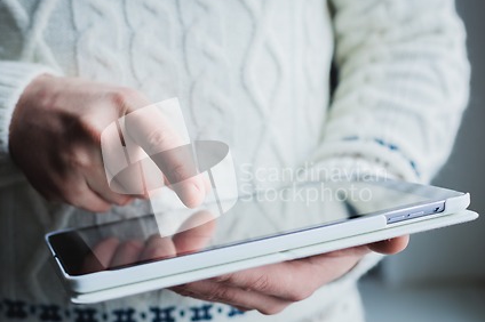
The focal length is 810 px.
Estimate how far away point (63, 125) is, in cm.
49.1
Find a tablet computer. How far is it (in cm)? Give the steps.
Position in the image: (245, 235)
Endpoints: (56, 270), (468, 194)
Apparent size = √((468 - 56)² + (270 - 194)²) = 419 px
Real size ≈ 23.3 cm
Depth = focal length · real size / apparent size = 810 · 23.3 / 419 = 45.0 cm
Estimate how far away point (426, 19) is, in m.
0.61
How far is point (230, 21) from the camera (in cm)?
57.7
